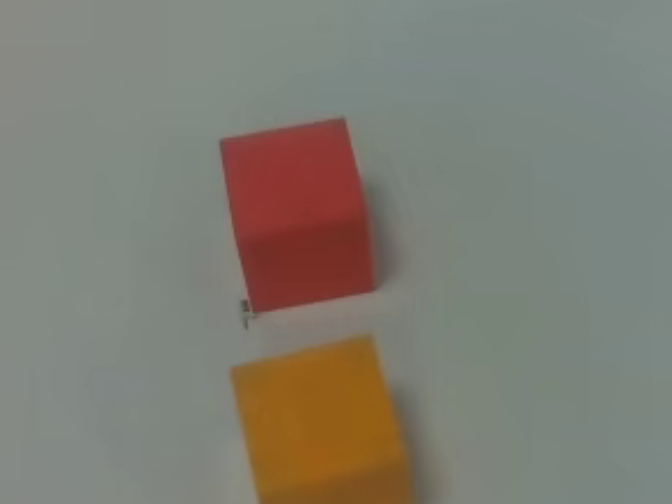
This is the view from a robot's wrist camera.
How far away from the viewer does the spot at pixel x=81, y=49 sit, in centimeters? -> Looks like 54.1 centimeters.
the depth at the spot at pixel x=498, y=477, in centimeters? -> The camera is 40.9 centimeters from the spot at pixel x=498, y=477.
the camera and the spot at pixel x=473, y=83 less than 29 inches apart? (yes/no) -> Yes.
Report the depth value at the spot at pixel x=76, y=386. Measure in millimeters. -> It's about 441 millimeters away.
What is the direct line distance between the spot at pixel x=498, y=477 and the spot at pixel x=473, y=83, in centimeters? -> Somewhere around 16.7 centimeters.
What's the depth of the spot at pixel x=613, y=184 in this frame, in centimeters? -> Maybe 48.0 centimeters.
